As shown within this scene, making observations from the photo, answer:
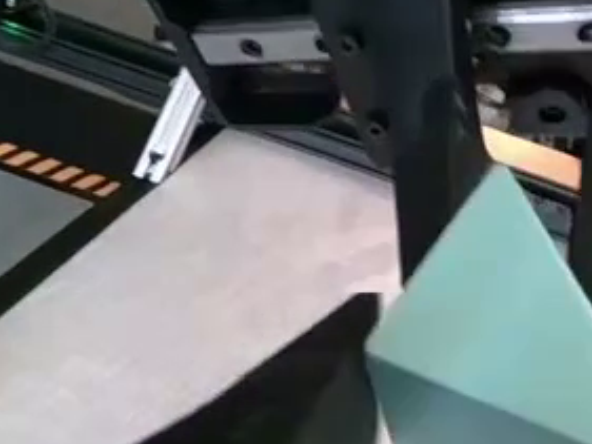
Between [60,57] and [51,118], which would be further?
[60,57]

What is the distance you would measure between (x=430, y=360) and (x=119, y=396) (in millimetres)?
296

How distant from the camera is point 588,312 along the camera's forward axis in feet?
0.240

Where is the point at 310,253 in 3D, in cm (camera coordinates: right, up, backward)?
(1.2, -2.1, -47.0)

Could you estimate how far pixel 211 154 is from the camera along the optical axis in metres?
0.553

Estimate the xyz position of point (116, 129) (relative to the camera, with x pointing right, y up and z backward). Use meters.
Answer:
(-0.134, 0.072, -0.562)

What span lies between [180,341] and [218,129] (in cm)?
24.0

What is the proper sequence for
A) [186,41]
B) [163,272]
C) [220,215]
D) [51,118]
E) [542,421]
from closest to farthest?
[542,421] < [186,41] < [163,272] < [220,215] < [51,118]

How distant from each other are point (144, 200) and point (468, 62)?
1.258ft

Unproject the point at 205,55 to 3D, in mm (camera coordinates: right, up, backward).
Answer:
(-21, 40, -171)

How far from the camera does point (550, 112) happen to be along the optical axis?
154mm

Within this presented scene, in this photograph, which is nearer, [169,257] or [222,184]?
[169,257]

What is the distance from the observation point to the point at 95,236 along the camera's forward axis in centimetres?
44.8

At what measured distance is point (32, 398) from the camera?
34.2 centimetres

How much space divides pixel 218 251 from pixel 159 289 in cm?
5.2

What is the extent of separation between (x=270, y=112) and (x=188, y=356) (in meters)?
0.219

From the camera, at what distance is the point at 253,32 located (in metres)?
0.160

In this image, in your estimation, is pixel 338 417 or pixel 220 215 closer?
pixel 338 417

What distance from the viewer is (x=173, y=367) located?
14.52 inches

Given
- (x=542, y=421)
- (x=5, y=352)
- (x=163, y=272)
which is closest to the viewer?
(x=542, y=421)

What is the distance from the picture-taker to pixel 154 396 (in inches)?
13.85

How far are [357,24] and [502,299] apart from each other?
0.070 meters

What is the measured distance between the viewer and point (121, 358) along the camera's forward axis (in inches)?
14.50
